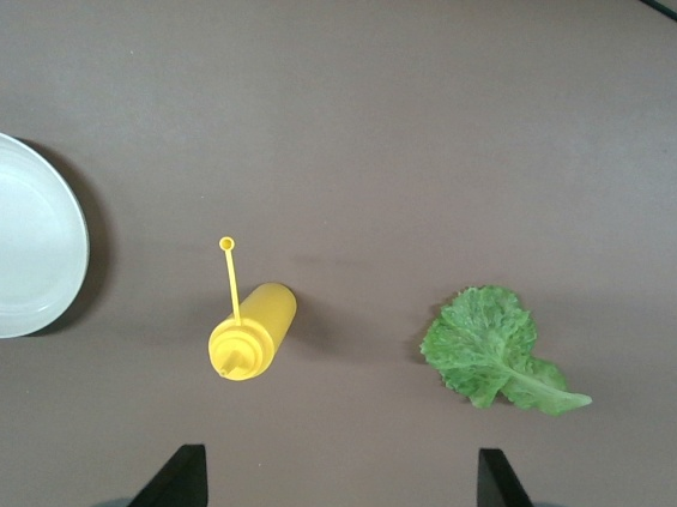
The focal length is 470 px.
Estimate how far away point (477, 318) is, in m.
0.462
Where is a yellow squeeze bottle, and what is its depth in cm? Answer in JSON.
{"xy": [245, 342], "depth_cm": 32.2}
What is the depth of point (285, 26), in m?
0.416
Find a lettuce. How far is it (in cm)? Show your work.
Pixel: (478, 342)
Edges: (453, 302), (529, 408)
Size in pixels = √((529 − 453)² + (408 − 302)²) = 130 px
Real size ≈ 13.4 cm
Depth = focal length × real size ÷ size in pixels = 470 × 13.4 ÷ 130 = 48.4 cm
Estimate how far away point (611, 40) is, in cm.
41.9
